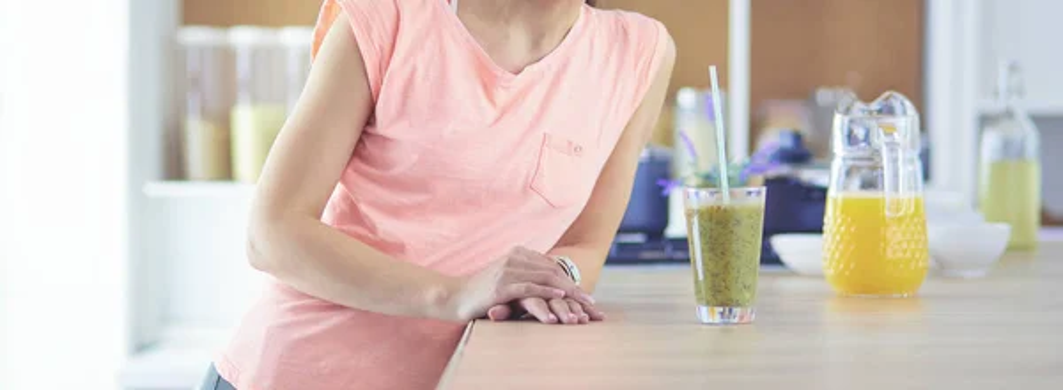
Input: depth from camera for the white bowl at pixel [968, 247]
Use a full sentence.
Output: Looking through the camera, the white bowl at pixel [968, 247] is about 286.0 centimetres away.
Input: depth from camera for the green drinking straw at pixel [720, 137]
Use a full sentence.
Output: Looking through the camera, the green drinking straw at pixel [720, 137] is about 230.5 centimetres away.
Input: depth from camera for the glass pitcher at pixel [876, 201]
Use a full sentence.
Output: Looking through the camera, the glass pitcher at pixel [876, 201] is about 259.8 centimetres away.
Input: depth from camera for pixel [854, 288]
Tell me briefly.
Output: Looking through the camera, pixel [854, 288] is about 260.9 centimetres away.
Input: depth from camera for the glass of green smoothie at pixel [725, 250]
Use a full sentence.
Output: Looking through the camera, the glass of green smoothie at pixel [725, 250] is about 232.0 centimetres away.
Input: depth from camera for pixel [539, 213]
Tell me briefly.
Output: Looking through the camera, pixel [539, 213] is about 268.9 centimetres away.
